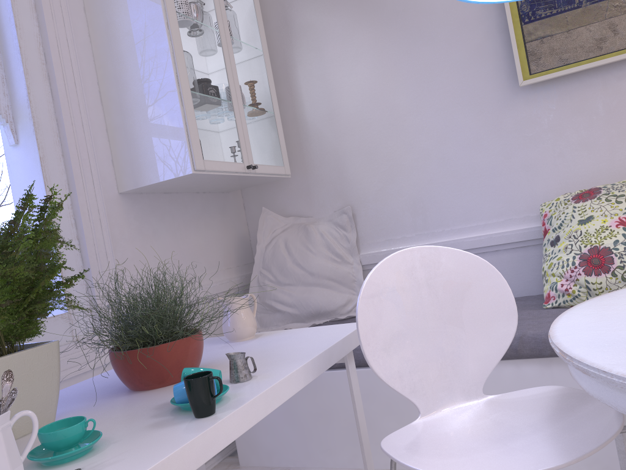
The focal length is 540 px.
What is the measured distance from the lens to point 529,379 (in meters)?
1.81

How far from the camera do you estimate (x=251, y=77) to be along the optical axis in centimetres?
260

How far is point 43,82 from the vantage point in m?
2.03

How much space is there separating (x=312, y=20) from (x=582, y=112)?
140 centimetres

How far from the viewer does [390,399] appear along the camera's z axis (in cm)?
202

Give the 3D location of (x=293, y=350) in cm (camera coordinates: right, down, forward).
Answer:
(-5, 32, 148)

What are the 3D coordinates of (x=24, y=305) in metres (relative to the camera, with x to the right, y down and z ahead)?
(-0.60, 0.15, 1.12)

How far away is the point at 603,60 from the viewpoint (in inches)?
88.0

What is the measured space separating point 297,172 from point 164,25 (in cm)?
109

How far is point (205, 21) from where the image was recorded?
2.31 metres

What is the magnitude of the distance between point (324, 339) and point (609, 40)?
1.75 m

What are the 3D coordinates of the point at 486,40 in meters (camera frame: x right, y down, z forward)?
(0.80, -0.89, 2.48)

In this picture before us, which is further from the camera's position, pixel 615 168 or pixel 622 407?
pixel 615 168

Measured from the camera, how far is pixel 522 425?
118 centimetres

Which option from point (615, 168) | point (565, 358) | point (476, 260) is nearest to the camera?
point (565, 358)

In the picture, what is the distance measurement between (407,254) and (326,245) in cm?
142

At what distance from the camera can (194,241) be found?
263 centimetres

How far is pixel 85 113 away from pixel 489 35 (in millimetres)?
1788

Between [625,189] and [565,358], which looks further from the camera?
[625,189]

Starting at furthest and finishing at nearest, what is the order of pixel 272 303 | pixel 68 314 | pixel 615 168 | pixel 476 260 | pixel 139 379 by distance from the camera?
pixel 272 303, pixel 615 168, pixel 68 314, pixel 476 260, pixel 139 379

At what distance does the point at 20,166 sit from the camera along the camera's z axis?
2.01 metres

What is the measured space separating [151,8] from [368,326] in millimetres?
1563

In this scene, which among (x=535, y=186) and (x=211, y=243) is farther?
(x=211, y=243)
